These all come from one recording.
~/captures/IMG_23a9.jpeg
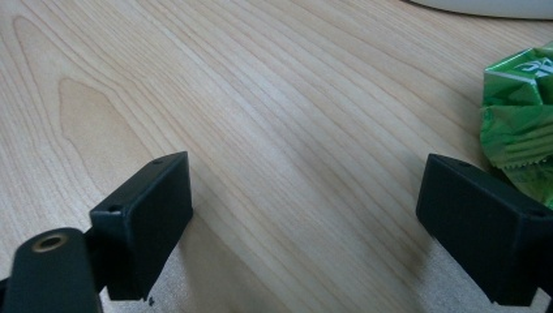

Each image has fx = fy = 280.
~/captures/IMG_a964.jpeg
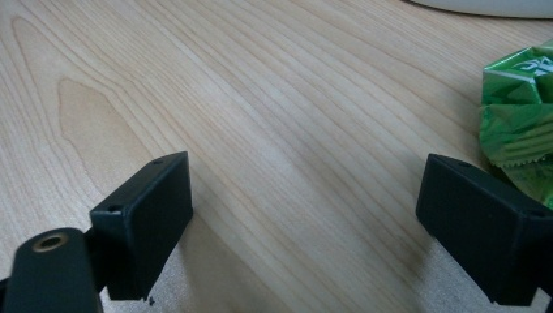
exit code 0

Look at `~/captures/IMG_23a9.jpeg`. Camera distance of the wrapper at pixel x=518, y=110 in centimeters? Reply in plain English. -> Somewhere near 8.7 cm.
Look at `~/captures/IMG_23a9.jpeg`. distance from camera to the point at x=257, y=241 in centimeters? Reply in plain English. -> Roughly 9.6 cm.
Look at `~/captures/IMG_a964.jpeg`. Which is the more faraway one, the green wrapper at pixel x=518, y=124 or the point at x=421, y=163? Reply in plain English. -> That would be the point at x=421, y=163.
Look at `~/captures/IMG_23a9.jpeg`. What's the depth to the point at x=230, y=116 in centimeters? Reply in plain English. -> Roughly 12.0 cm from the viewpoint.
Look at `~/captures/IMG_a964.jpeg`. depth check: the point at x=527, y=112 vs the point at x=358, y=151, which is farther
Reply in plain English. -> Probably the point at x=358, y=151.
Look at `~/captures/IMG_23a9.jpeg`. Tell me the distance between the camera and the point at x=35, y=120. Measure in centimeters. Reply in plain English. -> Depth: 12.0 cm.
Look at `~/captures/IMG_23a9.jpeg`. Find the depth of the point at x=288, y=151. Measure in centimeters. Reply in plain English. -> Roughly 11.2 cm from the viewpoint.
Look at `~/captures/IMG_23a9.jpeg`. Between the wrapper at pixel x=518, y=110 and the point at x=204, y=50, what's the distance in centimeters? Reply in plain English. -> It comes to 12.8 cm.
